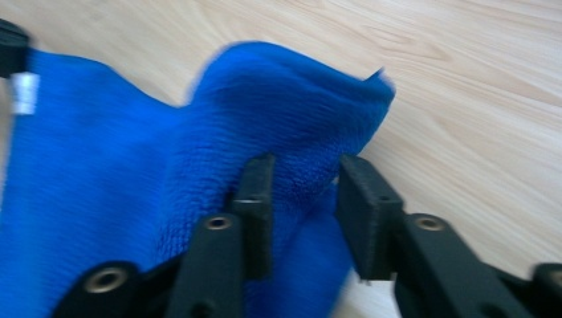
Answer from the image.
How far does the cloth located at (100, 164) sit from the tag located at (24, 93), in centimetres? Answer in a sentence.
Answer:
From the tag located at (24, 93) to the cloth located at (100, 164) it is 6.4 cm.
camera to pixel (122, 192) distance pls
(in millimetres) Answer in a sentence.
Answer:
Pixel (122, 192) is at a depth of 131 mm.
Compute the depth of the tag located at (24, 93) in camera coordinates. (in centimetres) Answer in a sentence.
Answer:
The estimated depth of the tag located at (24, 93) from the camera is 15.6 cm.
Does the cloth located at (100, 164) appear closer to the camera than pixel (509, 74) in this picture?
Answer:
yes
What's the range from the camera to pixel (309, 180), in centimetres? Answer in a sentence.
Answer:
Seen from the camera, pixel (309, 180) lies at a depth of 11.4 cm.
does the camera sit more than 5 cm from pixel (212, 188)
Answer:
yes
